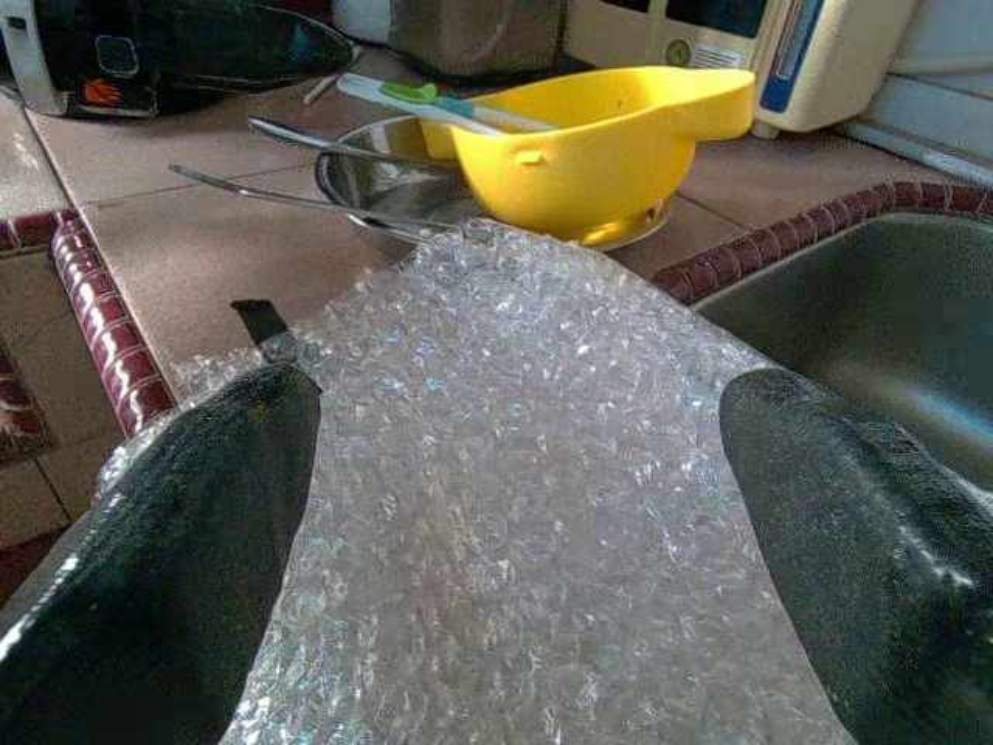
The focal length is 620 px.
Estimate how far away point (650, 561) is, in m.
0.130
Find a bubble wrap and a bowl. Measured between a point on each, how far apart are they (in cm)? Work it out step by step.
Bubble wrap: pixel (525, 562), depth ~ 13.1 cm
Bowl: pixel (584, 177), depth ~ 24.0 cm
Difference across the image ~ 11.8 cm
Depth difference = 24.0 - 13.1 = 10.9 cm
Straight-line distance = sqrt(difference across the image**2 + depth difference**2) = sqrt(11.8**2 + 10.9**2) = 16.1 cm
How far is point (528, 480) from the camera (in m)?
0.147
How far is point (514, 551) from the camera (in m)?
0.133
